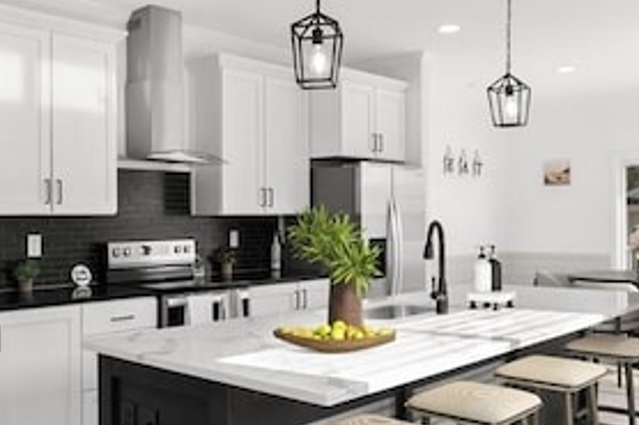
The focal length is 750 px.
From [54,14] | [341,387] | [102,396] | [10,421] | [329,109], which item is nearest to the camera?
[341,387]

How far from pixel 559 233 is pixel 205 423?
7.55m

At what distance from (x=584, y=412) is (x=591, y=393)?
1.80 ft

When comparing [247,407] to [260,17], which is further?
[260,17]

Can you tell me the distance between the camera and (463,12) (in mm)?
5415

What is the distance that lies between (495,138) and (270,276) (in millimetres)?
4225

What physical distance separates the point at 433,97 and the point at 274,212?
104 inches

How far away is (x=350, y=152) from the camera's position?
611 cm

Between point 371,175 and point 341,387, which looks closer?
point 341,387

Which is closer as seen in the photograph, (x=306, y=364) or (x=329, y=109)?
(x=306, y=364)

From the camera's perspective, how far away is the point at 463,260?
8.11 m

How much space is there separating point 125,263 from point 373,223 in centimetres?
217

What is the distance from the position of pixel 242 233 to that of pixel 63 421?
2.52 m

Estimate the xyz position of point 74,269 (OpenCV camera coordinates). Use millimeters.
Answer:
(-1560, 365, 4612)

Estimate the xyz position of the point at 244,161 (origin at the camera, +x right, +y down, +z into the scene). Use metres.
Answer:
(-0.56, -0.36, 5.47)

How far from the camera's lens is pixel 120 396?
240 centimetres

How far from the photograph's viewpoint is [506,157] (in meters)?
9.36

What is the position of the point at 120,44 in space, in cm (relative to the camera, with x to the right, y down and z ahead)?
(-135, -113, 497)

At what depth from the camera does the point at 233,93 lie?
5.39 metres

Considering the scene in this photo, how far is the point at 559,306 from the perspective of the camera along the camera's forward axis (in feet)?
12.4

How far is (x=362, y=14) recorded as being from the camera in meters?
5.39

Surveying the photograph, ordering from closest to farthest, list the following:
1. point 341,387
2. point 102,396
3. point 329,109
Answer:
1. point 341,387
2. point 102,396
3. point 329,109

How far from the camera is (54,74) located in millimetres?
4127
